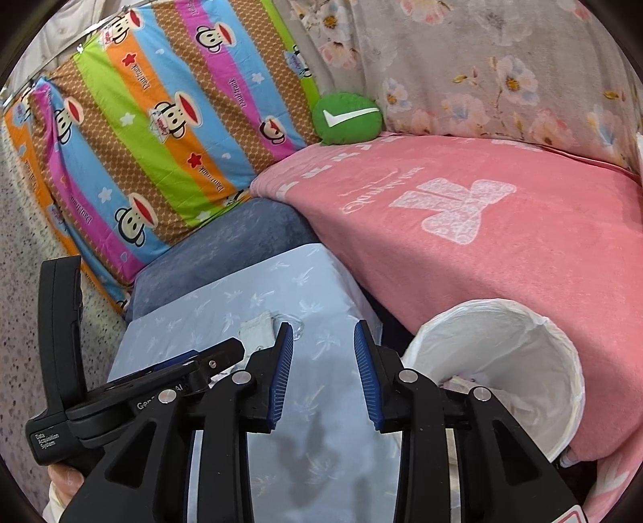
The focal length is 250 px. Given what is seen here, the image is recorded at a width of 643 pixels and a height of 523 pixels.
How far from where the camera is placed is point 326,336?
1.194 ft

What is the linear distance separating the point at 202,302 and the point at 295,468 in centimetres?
43.8

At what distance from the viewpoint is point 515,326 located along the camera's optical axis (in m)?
0.27

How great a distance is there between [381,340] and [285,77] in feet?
3.94

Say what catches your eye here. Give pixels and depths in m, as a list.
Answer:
- pouch (257, 328): 0.409 m

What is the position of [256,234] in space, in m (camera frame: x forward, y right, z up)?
(0.807, -0.224, 0.121)

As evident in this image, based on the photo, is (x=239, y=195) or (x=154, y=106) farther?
(x=239, y=195)

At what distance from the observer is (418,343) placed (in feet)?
0.92

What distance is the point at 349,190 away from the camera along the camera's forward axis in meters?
0.63

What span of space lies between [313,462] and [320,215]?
57.3 centimetres

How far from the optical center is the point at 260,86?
2.887 ft

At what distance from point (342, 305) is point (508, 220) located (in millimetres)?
342

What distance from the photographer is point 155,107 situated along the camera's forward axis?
65.2 centimetres

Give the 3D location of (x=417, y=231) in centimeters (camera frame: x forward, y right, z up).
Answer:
(41.4, 16.5, 6.9)

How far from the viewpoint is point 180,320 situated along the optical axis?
0.52m

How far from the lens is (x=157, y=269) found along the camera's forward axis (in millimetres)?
829

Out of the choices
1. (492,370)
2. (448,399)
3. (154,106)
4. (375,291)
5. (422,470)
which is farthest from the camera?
(154,106)

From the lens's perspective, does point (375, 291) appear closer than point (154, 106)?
Yes
